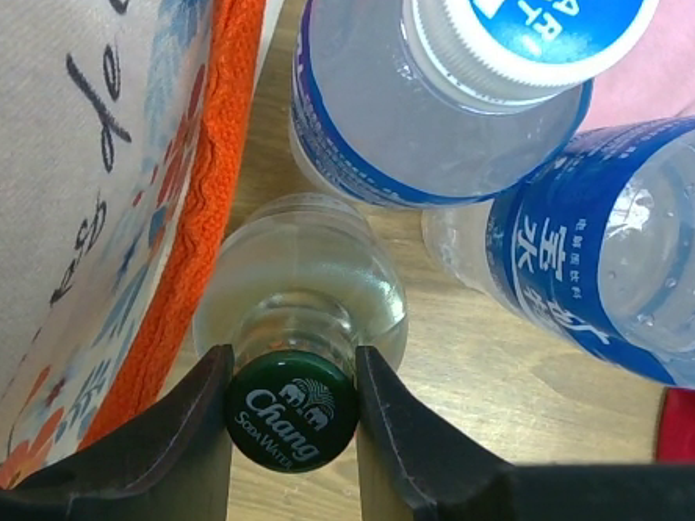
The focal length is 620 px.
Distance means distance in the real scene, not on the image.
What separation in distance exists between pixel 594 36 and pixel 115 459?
0.084 metres

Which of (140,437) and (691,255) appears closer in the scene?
(140,437)

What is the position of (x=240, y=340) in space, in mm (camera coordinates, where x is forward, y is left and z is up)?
(139, 25, -18)

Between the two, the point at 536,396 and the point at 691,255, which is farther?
the point at 536,396

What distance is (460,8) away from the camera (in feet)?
0.258

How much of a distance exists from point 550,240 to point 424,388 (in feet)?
0.550

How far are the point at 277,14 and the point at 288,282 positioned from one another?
16.3cm

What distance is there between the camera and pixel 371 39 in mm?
109

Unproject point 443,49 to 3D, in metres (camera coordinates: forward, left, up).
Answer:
(0.087, -0.013, 0.029)

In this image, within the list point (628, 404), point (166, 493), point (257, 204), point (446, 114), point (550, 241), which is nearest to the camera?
point (166, 493)

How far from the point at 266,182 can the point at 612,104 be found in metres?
0.157

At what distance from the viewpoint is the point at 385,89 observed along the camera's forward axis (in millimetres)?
109

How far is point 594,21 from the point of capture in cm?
8.0

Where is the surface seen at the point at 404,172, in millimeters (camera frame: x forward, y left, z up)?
(123, -11, 17)

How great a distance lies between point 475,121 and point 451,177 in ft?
0.055

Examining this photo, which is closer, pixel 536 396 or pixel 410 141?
pixel 410 141

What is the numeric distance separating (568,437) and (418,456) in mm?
257

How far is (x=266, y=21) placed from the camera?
26.5 centimetres

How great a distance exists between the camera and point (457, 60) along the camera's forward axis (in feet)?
0.283

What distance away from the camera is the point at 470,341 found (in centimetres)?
30.0

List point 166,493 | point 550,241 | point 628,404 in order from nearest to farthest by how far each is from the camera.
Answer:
point 166,493 → point 550,241 → point 628,404

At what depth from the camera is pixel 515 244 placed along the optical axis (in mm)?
167

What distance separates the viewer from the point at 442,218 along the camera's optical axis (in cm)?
25.4
